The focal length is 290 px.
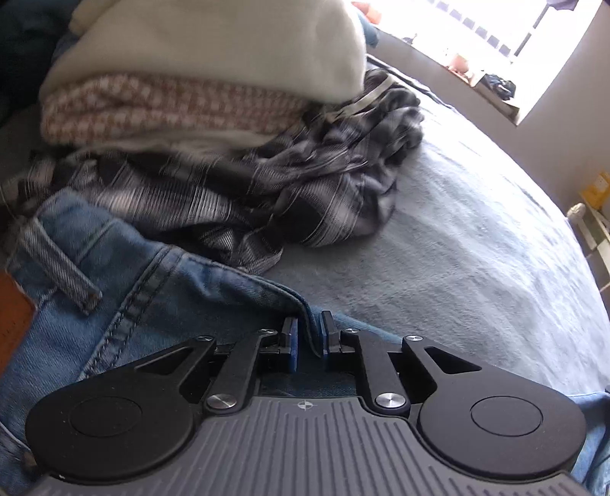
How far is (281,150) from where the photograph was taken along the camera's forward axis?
0.240 m

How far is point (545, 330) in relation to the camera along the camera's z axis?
27.8 cm

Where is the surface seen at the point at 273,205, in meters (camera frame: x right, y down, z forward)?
(-0.022, -0.033, 0.192)

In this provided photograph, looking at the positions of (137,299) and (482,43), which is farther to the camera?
(482,43)

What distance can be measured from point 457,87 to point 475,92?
0.125 m

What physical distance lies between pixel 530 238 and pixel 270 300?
54.8 centimetres

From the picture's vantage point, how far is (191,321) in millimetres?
119

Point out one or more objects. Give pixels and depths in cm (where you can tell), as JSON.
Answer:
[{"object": "bright window", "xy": [492, 27]}, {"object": "grey-blue fleece blanket", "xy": [476, 267], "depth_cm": 28.3}, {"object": "cream garment", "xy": [214, 41], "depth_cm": 17.2}]

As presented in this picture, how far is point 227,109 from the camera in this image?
8.37 inches

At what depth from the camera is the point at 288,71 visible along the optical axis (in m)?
0.226

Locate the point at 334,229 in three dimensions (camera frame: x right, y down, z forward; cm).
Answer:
(2.1, -1.8, 21.4)

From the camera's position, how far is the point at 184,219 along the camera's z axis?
153 mm

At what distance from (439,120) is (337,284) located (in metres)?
0.653

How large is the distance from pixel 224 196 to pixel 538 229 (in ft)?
2.210

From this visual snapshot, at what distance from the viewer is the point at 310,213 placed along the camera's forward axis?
0.663 ft

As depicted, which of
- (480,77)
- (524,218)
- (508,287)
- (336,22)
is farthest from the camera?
(480,77)

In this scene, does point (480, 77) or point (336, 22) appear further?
point (480, 77)

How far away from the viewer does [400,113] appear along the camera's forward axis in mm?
328
